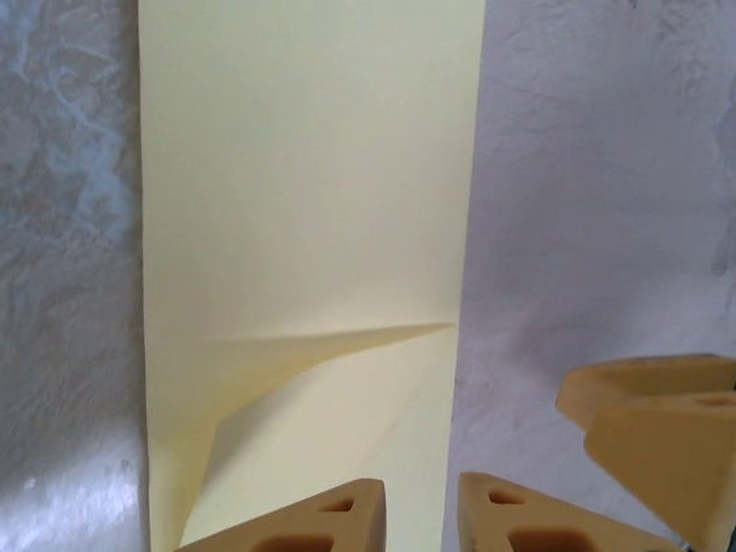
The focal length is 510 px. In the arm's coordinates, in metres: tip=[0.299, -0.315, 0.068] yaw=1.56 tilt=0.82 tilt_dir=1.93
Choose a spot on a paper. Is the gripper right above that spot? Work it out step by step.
Paper: at (309, 124)
Going straight down, the gripper lands at: (277, 419)
Gap right in the picture ≈ 0.010 m
Gap up in the picture ≈ 0.072 m
Picture right, in the arm's axes = (cos(yaw), sin(yaw)) = (cos(1.56), sin(1.56)) = (0.011, 1.000)
Picture up, in the arm's axes = (-sin(yaw), cos(yaw)) = (-1.000, 0.011)
Move = gap right × picture right + gap up × picture up = 0.010 × (0.011, 1.000) + 0.072 × (-1.000, 0.011) = (-0.072, 0.011) m
New position = tip + move = (0.299, -0.315) + (-0.072, 0.011) = (0.227, -0.304) m
Distance to move = √((-0.072)² + 0.011²) = 0.073 m
Lined up (within 0.02 m)? 0.073 ≥ 0.02, so no
